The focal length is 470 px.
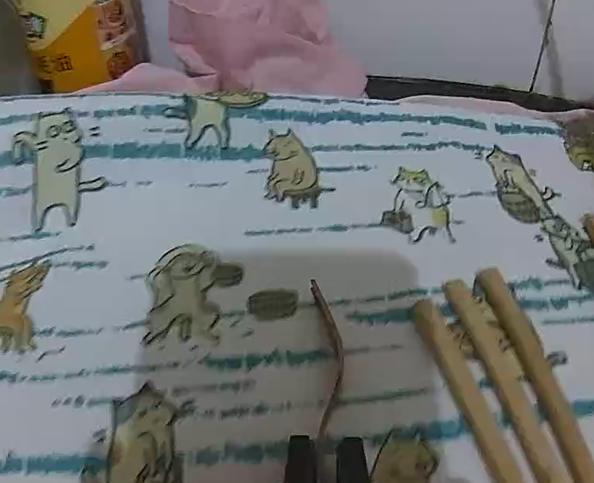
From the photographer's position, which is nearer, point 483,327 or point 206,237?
point 483,327

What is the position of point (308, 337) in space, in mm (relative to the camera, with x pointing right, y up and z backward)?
(4, -31, -149)

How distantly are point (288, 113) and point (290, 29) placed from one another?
5.3 centimetres

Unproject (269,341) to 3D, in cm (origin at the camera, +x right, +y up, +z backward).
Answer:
(-0.9, -3.2, -14.8)

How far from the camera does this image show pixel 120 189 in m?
0.192

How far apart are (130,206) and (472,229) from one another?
14.0cm

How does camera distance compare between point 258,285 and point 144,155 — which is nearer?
point 258,285

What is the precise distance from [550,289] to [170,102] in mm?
173

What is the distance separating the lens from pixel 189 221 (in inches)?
7.30

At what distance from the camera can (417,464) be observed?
118 millimetres

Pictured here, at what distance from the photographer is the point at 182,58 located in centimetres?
22.9

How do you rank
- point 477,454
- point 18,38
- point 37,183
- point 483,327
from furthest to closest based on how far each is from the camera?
point 18,38 → point 37,183 → point 483,327 → point 477,454

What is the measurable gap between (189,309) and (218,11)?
156 mm

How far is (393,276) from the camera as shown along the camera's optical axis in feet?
0.544

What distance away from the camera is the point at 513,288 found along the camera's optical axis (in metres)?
0.163

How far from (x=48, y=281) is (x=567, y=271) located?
0.204 metres

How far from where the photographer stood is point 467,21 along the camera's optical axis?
0.256 m

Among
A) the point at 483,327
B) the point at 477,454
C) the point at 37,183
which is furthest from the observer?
the point at 37,183

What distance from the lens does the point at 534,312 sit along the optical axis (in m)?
0.155

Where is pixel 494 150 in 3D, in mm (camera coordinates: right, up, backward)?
(97, 48, -218)

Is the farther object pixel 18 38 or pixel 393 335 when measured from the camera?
pixel 18 38

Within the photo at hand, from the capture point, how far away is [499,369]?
0.136 meters

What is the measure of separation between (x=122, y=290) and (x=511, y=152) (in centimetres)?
19.1
